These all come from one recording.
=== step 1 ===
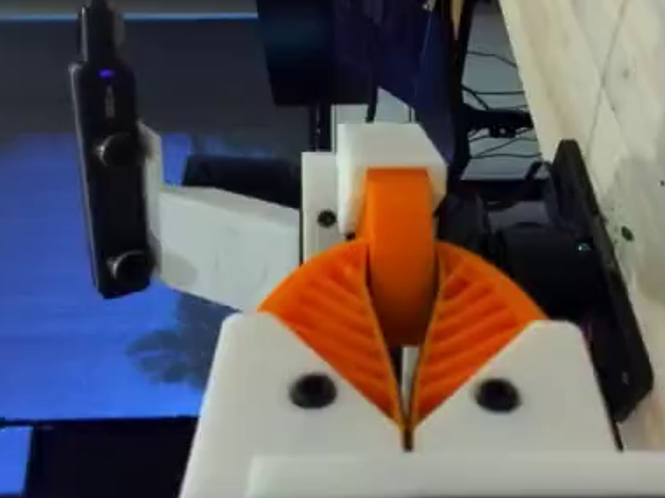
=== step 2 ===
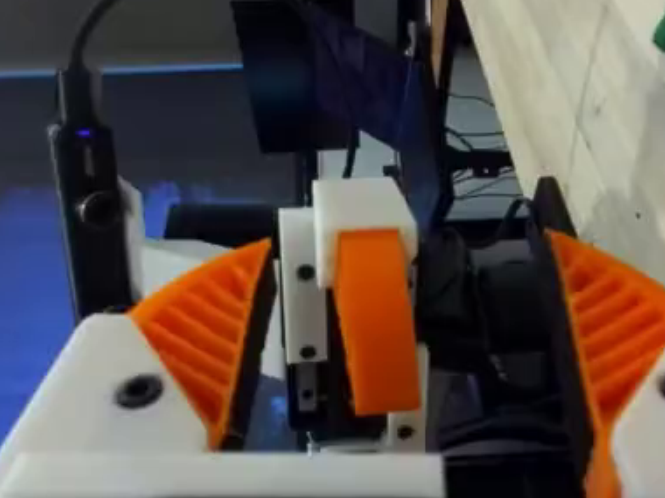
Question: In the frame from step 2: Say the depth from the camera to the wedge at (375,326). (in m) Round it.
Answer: Somewhere near 0.2 m.

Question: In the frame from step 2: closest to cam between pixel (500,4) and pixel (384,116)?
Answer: Pixel (500,4) is closer to the camera.

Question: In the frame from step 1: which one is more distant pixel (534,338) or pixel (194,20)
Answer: That's pixel (194,20).

